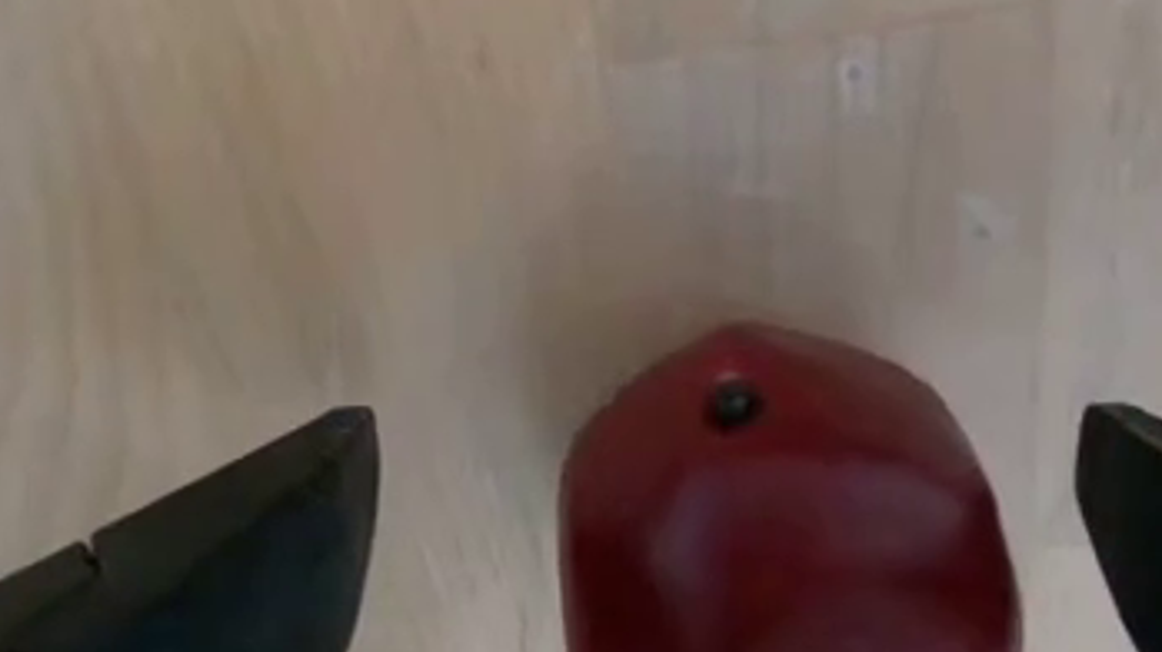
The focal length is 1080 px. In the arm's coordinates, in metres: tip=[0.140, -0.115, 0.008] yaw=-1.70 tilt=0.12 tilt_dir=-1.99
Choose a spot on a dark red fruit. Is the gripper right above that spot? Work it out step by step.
Dark red fruit: pixel (790, 577)
Going straight down, the gripper lands at: (725, 448)
Error right in the picture ≈ 0.002 m
Error up in the picture ≈ -0.004 m
Picture right, in the arm's axes = (cos(yaw), sin(yaw)) = (cos(-1.70), sin(-1.70)) = (-0.129, -0.992)
Picture up, in the arm's axes = (-sin(yaw), cos(yaw)) = (0.992, -0.129)
Move = error right · picture right + error up · picture up = 0.002 · (-0.129, -0.992) + (-0.004) · (0.992, -0.129) = (-0.004, -0.001) m
Target = tip + move = (0.140, -0.115) + (-0.004, -0.001) = (0.136, -0.116) m
Distance to move = √((-0.004)² + (-0.001)²) = 0.004 m
Lined up (within 0.02 m)? 0.004 < 0.02, so yes
